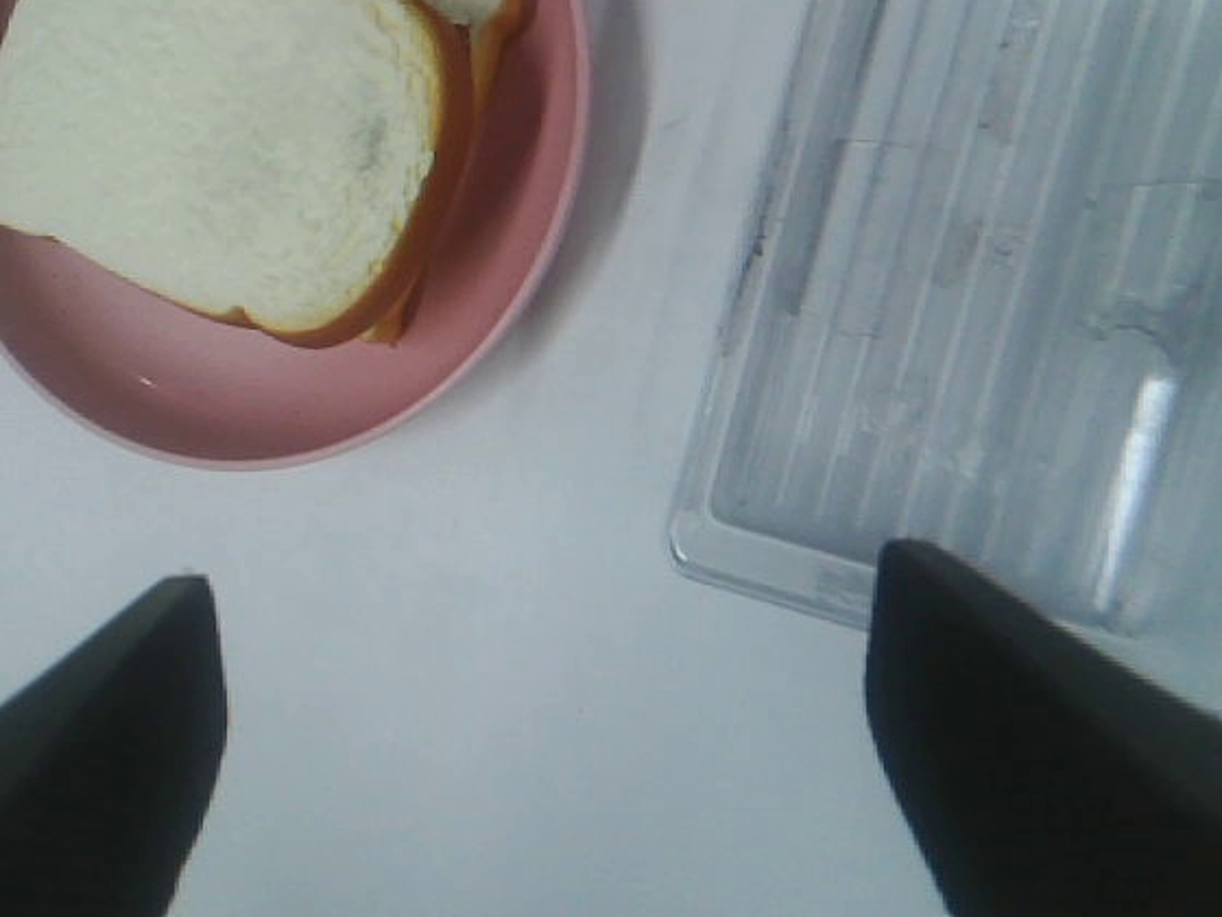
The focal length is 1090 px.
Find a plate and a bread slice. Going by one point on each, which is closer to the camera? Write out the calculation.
Plate: pixel (186, 387), depth ~ 33.5 cm
Bread slice: pixel (221, 110), depth ~ 27.7 cm
Comparison: 27.7 < 33.5
Closer to the camera: bread slice
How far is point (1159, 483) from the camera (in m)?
0.283
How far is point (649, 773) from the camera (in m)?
0.315
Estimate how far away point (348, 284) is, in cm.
27.3
